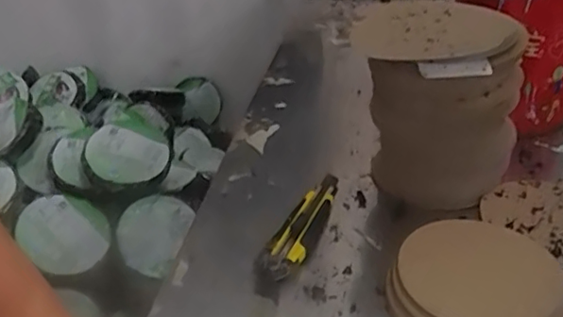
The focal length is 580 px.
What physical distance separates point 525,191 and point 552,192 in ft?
0.096

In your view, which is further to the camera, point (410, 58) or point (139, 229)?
point (139, 229)

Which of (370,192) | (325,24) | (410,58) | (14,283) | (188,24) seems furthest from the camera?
(188,24)

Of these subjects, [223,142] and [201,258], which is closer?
[201,258]

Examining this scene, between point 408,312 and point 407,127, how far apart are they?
19.5 centimetres

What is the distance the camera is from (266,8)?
4.913ft

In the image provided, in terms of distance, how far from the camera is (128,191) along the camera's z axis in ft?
3.411

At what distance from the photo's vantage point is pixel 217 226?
2.042 ft

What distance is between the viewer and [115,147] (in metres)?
1.071

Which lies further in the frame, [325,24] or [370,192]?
[325,24]

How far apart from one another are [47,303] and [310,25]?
0.819 meters

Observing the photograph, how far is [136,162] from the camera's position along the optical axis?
107.2 centimetres

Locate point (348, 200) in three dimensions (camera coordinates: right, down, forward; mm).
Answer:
(74, 47, 654)

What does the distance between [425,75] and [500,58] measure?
0.223 ft

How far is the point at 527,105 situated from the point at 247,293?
0.417 metres

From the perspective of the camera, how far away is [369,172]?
0.694m

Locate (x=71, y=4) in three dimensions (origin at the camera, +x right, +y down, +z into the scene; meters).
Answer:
(-0.599, -0.440, 1.666)

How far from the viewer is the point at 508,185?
0.646 meters

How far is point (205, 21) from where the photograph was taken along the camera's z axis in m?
1.599

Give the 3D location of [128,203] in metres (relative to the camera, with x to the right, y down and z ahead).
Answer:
(-0.270, 0.079, 1.035)

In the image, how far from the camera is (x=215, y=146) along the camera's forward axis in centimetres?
149.2

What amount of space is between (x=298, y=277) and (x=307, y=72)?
500mm

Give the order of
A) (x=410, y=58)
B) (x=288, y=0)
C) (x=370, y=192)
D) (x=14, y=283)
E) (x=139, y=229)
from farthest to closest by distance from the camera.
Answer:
(x=288, y=0) > (x=139, y=229) > (x=370, y=192) > (x=410, y=58) > (x=14, y=283)
